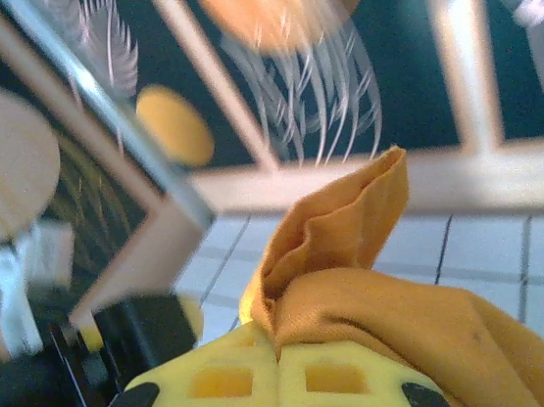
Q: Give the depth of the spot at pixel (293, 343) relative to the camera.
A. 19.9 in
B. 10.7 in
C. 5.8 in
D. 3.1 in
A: D. 3.1 in
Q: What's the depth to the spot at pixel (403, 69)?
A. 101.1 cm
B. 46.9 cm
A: B. 46.9 cm
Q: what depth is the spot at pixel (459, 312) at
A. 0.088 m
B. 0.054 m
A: A. 0.088 m
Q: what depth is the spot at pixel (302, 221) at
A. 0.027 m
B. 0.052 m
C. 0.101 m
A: C. 0.101 m
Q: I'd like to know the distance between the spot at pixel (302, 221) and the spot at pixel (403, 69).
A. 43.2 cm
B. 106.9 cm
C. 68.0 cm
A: A. 43.2 cm
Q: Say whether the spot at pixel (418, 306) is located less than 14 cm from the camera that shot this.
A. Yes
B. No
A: A. Yes
